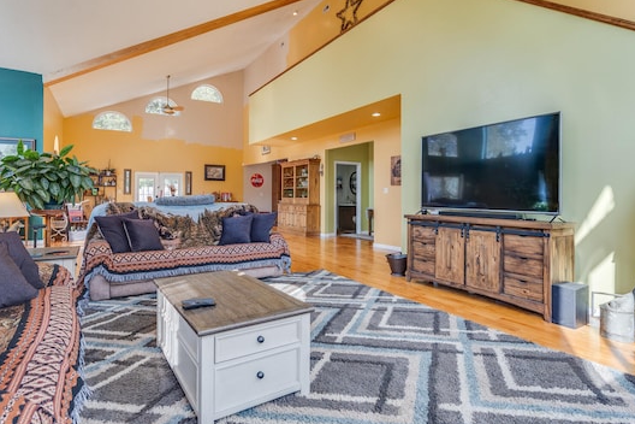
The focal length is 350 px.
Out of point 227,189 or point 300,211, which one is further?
point 227,189

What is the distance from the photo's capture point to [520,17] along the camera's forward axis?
3.36 metres

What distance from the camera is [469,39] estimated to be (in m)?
3.77

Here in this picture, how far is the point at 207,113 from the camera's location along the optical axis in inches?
424

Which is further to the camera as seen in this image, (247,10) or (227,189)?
(227,189)

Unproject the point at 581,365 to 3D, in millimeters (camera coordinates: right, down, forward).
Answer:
(1570, 910, 2229)

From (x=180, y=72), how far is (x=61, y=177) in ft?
21.8

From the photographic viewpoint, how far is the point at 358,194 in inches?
342

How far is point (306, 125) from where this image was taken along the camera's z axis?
6601 millimetres

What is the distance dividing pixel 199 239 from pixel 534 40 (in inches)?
159

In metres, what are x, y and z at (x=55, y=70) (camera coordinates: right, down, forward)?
(-4.45, -2.41, 5.70)

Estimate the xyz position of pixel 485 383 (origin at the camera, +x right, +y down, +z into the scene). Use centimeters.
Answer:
(90, 92, 200)

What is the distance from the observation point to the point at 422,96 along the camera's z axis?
4.31 metres

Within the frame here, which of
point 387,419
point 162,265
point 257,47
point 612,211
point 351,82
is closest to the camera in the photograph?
point 387,419

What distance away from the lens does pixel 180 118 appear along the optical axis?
1036 cm

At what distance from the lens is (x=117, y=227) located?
3.55 meters

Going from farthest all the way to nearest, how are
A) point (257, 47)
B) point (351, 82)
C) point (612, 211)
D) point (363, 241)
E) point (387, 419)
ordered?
point (257, 47) → point (363, 241) → point (351, 82) → point (612, 211) → point (387, 419)

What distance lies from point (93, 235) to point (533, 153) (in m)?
4.39

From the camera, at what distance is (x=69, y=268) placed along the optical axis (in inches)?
113

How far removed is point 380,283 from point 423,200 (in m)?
1.09

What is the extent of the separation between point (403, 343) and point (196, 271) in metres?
2.24

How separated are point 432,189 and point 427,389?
2591 millimetres

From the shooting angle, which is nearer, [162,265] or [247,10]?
[162,265]
